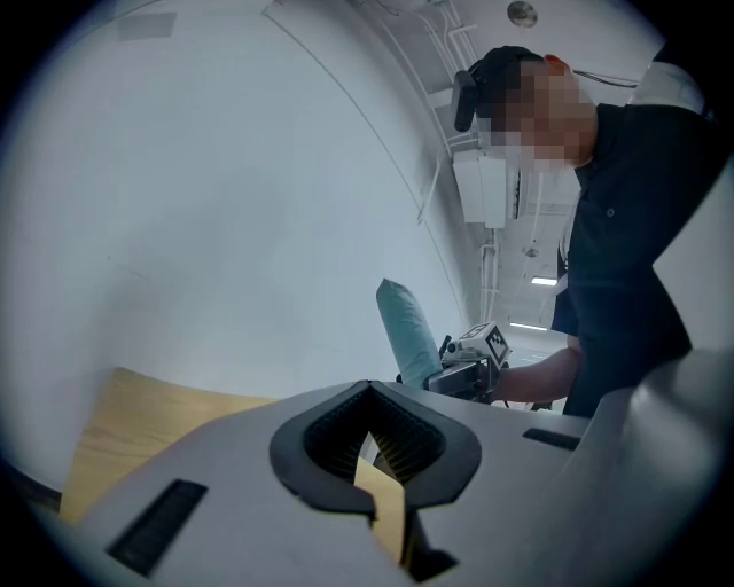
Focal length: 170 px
Of point (400, 179) and point (516, 237), which sits deeper in the scene? Answer: The more distant is point (516, 237).
From where the camera sits, does point (452, 266) lie nearer than point (489, 205)? Answer: No
Which is nearer in depth, point (356, 279) or point (421, 225)? Answer: That would be point (356, 279).
is the camera less than 0.3 m away from point (296, 312) Answer: No
For the log: distance between point (296, 312) and point (452, 266)? Answer: ~2.28 m
So how far is point (489, 205) from point (356, 279)? Answer: ~1.91 m
Next, the distance between point (516, 237) and point (400, 179). Answer: Somewhere around 3.18 m.
